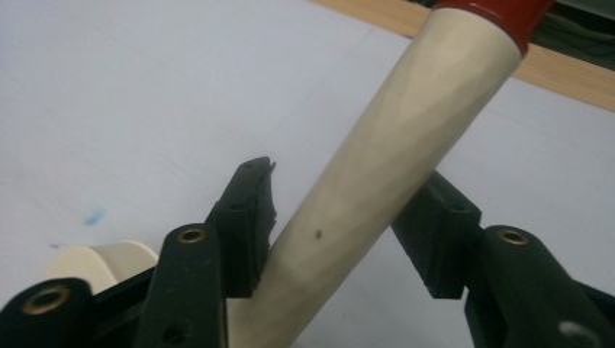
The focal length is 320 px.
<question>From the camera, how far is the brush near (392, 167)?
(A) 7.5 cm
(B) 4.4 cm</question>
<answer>A</answer>
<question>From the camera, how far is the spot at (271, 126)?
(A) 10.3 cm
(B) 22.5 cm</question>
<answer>B</answer>
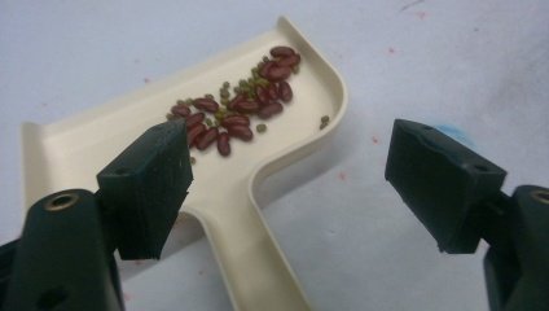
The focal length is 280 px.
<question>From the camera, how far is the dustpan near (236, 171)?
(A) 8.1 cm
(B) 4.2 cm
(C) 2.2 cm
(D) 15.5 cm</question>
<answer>D</answer>
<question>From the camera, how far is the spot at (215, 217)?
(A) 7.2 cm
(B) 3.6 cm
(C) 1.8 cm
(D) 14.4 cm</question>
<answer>D</answer>
